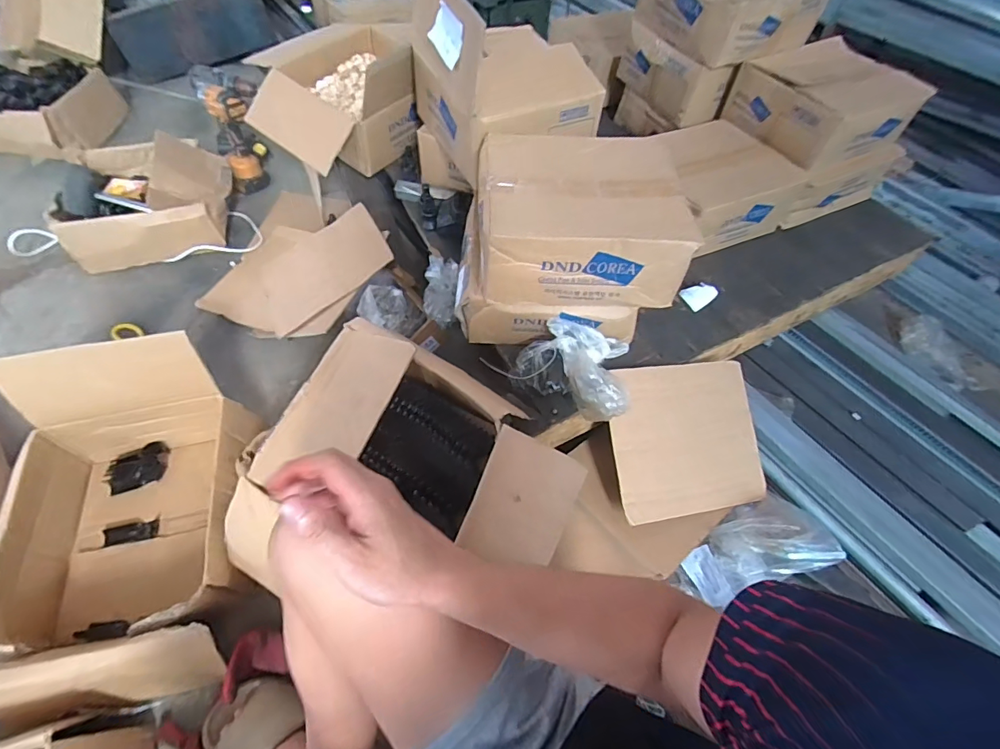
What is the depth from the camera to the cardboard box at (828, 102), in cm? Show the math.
Edge pixels: (747, 63), (893, 140)
Actual span parallel to the image plane ≈ 39.0 cm
Apparent span = √((893 - 747)² + (140 - 63)²) = 165 px
Focal length ≈ 460 px
Depth = focal length · actual span / apparent span = 460 · 39.0 / 165 = 108.7 cm
